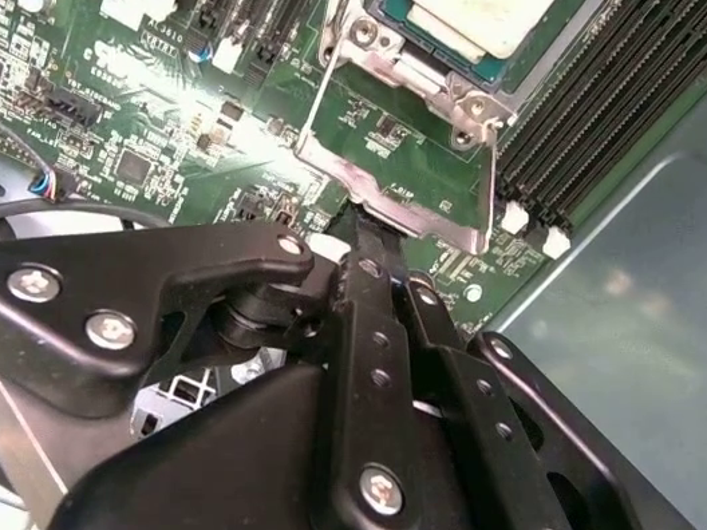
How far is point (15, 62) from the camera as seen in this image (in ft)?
0.582

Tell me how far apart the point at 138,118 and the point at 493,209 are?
13.4cm

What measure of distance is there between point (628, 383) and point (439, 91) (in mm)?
111

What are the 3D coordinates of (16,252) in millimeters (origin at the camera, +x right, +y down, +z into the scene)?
(-46, -2, 71)

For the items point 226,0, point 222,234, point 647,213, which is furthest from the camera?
point 647,213

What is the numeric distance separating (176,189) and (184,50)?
5.3cm

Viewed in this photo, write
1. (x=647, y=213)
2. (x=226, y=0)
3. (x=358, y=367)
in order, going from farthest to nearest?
(x=647, y=213), (x=226, y=0), (x=358, y=367)

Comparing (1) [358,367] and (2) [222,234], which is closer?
(1) [358,367]

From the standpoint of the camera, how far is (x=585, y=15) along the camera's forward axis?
17.4 centimetres

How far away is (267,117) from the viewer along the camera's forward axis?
0.624ft

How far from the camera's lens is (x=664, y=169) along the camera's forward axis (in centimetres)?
19.4

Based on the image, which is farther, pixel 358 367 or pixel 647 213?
pixel 647 213

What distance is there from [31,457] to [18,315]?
0.055ft

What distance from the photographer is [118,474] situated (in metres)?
0.055

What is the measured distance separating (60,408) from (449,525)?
5.3 centimetres

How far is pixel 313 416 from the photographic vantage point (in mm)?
77

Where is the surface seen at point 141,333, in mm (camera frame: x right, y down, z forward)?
(-29, 9, 70)

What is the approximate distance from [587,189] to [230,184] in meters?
0.135

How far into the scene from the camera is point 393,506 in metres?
0.062

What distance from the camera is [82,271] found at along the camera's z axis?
0.244 ft

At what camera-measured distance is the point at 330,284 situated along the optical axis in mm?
119

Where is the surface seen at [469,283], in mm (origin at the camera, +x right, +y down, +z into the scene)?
(49, 8, 230)

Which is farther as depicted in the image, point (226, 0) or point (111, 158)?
point (111, 158)
